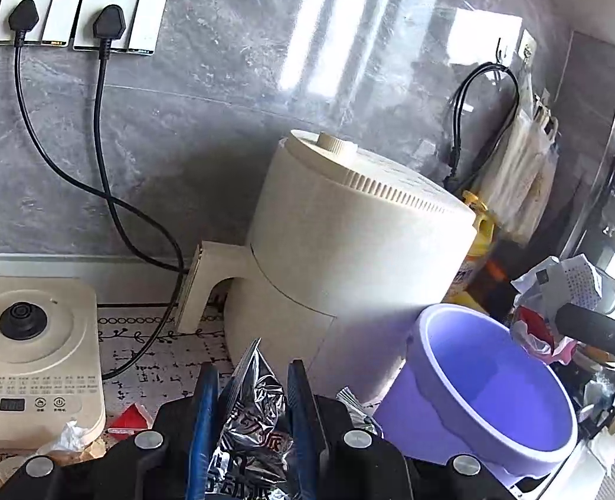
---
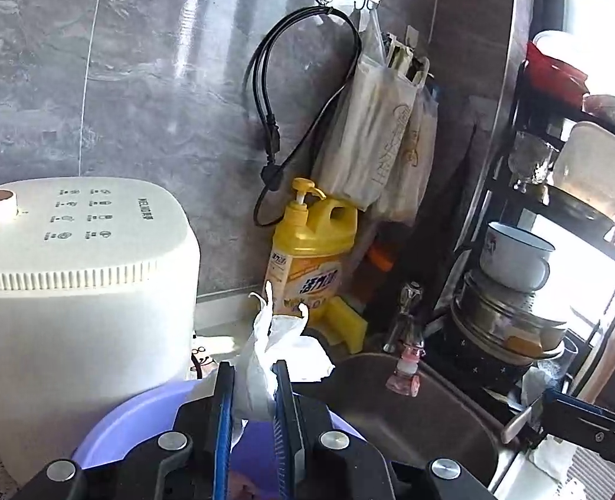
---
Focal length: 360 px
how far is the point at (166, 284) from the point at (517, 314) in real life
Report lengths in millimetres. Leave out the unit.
504

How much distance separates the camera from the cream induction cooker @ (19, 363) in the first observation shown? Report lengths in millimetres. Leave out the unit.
244

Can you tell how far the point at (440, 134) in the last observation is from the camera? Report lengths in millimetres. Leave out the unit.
628

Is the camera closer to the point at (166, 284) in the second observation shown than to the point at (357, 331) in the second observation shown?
Yes.

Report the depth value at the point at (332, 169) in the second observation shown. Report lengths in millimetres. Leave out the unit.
511

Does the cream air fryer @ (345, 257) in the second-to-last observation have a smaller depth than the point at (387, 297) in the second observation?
Yes.

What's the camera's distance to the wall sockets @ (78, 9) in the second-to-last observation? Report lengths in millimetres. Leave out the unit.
246

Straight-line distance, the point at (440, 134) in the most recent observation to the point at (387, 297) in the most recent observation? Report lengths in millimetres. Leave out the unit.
321

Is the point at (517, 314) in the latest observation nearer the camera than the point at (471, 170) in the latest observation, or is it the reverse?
point at (517, 314) in the latest observation

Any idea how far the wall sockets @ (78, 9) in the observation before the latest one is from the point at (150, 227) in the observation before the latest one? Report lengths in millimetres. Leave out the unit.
275

